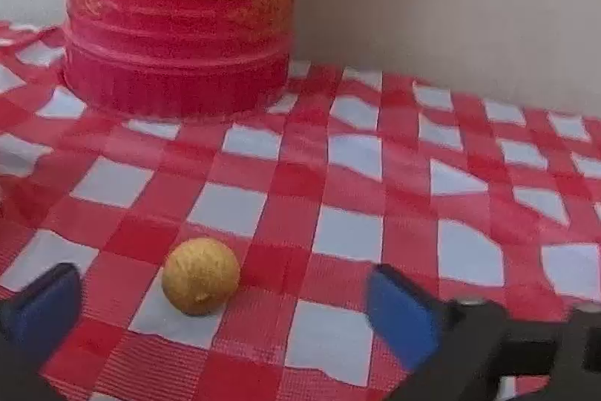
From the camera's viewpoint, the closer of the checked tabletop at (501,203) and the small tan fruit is the small tan fruit.
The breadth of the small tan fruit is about 26mm.
